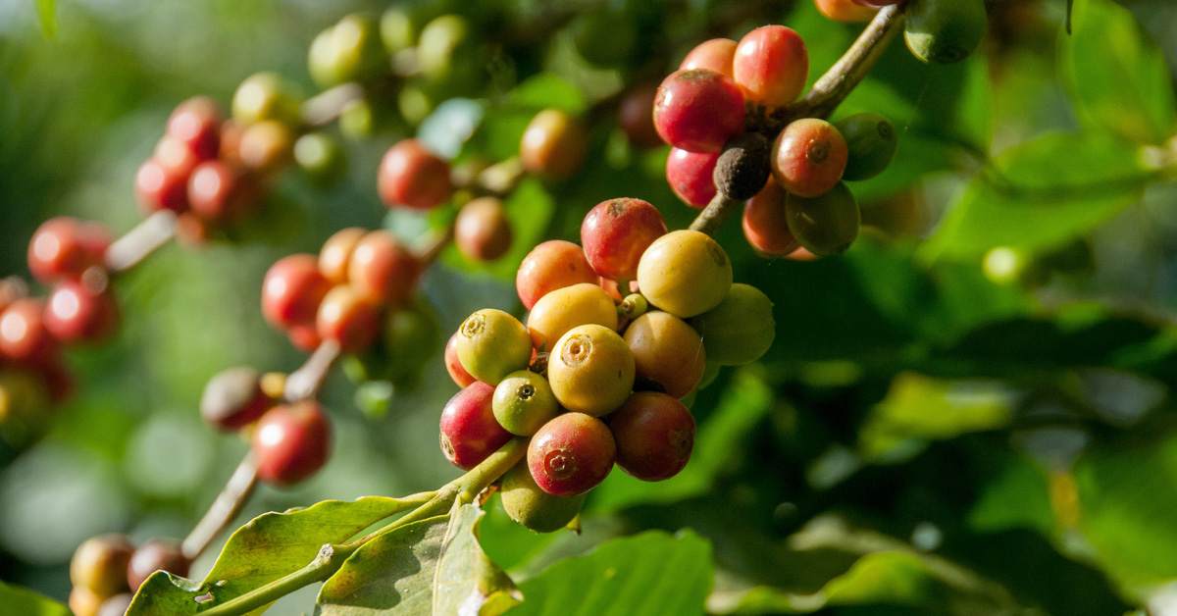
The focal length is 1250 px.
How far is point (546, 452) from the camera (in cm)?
16.4
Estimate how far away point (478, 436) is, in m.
0.17
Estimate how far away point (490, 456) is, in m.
0.17
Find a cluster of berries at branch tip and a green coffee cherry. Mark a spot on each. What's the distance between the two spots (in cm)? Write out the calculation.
Cluster of berries at branch tip: pixel (598, 358), depth ≈ 16.4 cm
Green coffee cherry: pixel (537, 502), depth ≈ 17.3 cm
Gap across the image ≈ 2.2 cm
Depth gap = 17.3 − 16.4 = 0.9 cm
Distance = √(gap across the image² + depth gap²) = √(2.2² + 0.9²) = 2.4 cm
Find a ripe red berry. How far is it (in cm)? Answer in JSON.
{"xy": [471, 427], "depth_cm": 17.3}
